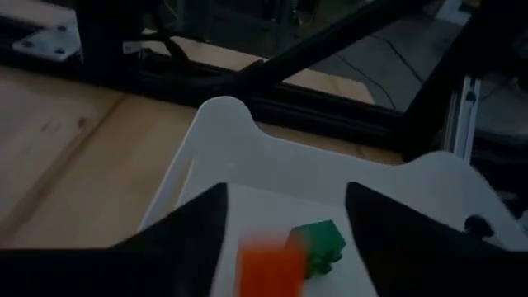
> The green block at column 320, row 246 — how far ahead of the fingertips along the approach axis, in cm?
4.0 cm
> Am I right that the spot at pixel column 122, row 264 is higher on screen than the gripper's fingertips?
no
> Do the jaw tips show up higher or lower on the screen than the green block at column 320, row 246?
higher
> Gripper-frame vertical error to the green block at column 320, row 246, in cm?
down 5.7 cm
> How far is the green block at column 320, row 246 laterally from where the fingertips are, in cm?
right 2.4 cm
